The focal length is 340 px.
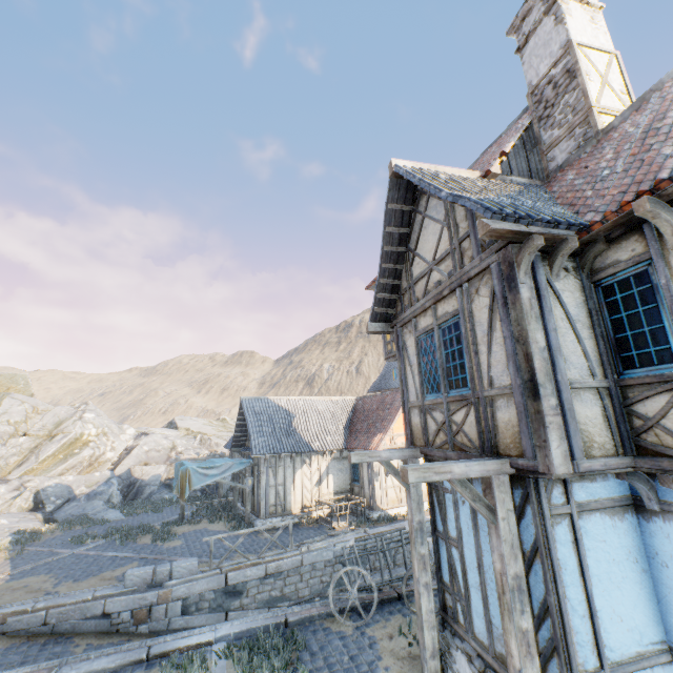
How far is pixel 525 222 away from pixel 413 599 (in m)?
9.85

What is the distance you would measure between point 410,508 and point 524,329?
4351 millimetres

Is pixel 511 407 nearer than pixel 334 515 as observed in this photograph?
Yes

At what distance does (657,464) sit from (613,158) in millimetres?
4565

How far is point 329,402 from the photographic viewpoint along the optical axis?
71.2ft

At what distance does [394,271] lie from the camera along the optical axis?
26.5ft

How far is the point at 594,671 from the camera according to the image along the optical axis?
399 cm

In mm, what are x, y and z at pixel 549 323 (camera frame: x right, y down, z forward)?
(2783, -172, 4398)

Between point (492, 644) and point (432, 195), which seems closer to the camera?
point (492, 644)

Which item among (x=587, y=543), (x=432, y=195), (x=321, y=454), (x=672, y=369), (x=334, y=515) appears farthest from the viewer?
(x=321, y=454)

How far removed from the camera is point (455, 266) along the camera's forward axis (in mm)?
5941

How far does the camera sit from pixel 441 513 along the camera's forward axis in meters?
6.59

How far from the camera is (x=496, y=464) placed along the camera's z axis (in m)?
4.53

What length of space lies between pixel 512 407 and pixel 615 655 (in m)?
3.14

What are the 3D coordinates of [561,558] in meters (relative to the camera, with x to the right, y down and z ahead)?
(2.85, 2.82, 4.27)

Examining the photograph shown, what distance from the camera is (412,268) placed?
7.62 m

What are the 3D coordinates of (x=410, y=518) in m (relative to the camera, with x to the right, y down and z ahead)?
(1.49, 3.66, 6.75)

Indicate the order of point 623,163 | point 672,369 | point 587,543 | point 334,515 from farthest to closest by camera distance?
point 334,515 → point 623,163 → point 587,543 → point 672,369

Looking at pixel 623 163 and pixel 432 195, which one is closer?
pixel 623 163

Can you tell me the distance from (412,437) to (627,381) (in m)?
4.12

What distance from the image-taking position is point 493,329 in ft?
16.3

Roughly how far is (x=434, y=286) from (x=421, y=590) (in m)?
5.77

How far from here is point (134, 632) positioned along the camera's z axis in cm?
988
